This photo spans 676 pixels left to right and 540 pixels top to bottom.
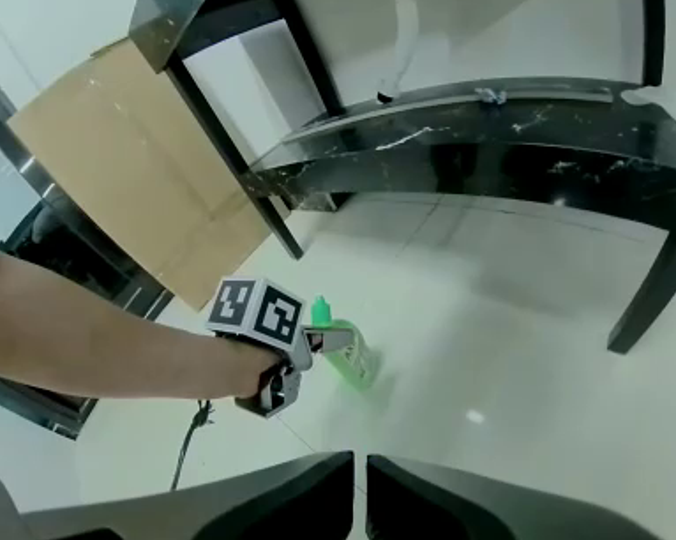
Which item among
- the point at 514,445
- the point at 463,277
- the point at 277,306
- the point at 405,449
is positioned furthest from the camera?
the point at 463,277

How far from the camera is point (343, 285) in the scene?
2.492 ft

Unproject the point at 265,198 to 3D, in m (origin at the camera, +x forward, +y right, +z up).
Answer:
(0.800, -0.215, 0.216)

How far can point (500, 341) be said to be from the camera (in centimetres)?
45.0

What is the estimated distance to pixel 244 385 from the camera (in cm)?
26.2

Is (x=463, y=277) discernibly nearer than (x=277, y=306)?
No

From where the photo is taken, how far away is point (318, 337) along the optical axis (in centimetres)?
33.6

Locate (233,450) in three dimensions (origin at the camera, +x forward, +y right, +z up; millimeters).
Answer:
(528, -263, -421)

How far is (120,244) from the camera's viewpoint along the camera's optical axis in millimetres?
813

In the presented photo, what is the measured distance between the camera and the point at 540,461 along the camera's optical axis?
0.274 meters

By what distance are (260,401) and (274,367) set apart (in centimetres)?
4.7

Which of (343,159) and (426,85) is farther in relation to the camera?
(426,85)

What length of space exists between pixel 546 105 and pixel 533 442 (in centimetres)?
52.8

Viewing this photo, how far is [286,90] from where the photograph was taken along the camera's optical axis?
2.764 feet

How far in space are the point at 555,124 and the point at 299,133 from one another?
645 mm

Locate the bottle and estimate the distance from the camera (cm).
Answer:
[352, 362], 43.0 cm

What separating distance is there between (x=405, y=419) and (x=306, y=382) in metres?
0.253

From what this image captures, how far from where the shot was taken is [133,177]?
2.674 feet
